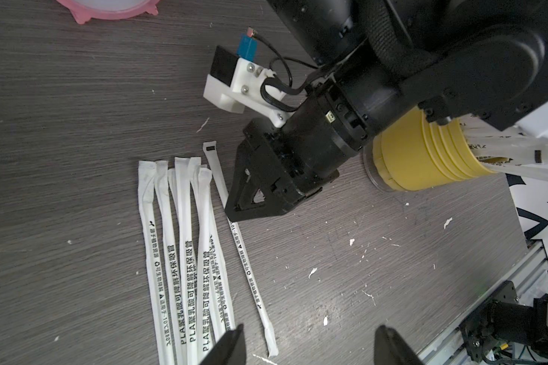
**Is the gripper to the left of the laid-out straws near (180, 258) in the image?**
no

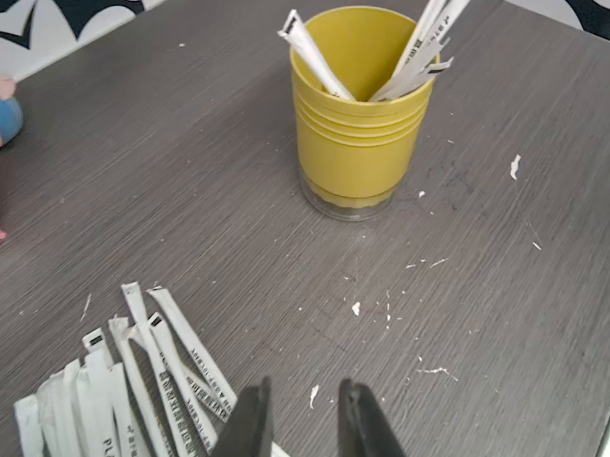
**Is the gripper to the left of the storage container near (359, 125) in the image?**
yes

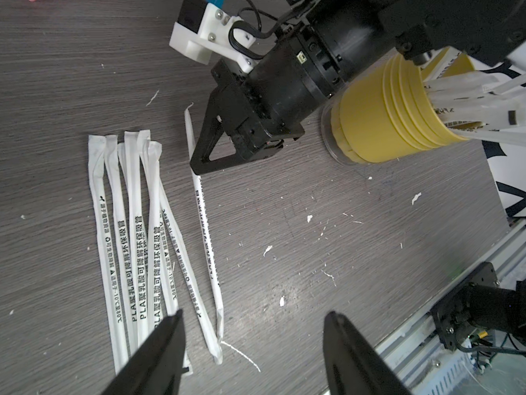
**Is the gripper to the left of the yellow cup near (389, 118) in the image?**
yes

